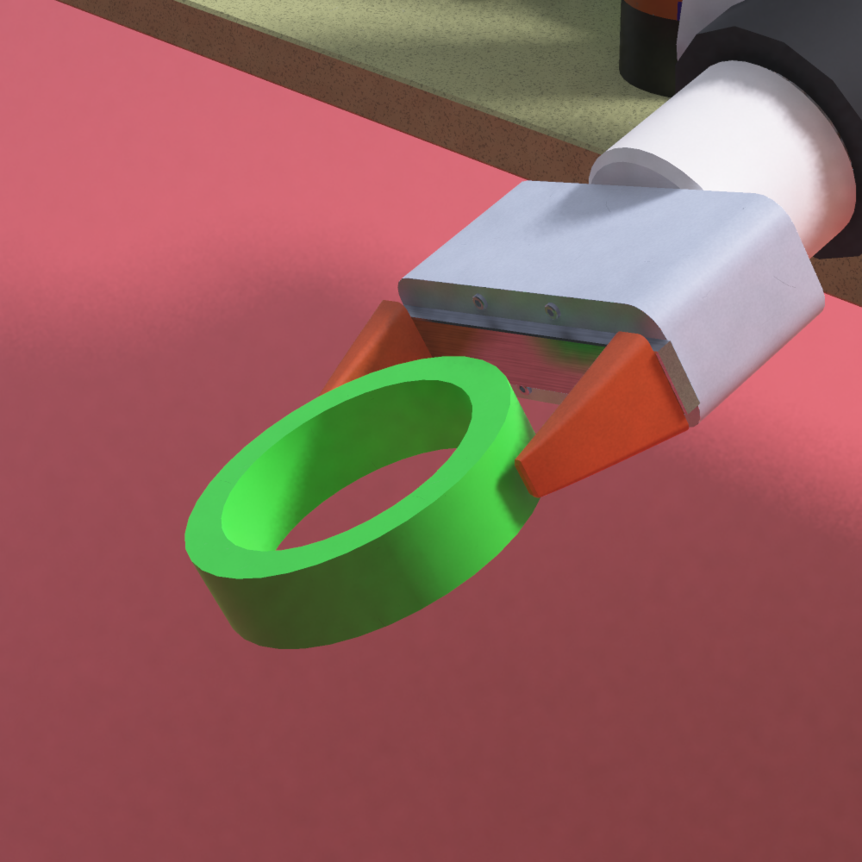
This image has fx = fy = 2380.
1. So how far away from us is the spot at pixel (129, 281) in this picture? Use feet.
8.5
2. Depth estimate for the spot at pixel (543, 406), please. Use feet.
7.6
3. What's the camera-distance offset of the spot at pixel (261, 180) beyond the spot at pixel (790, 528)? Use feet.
2.4
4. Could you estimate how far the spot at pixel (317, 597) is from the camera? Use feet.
2.0
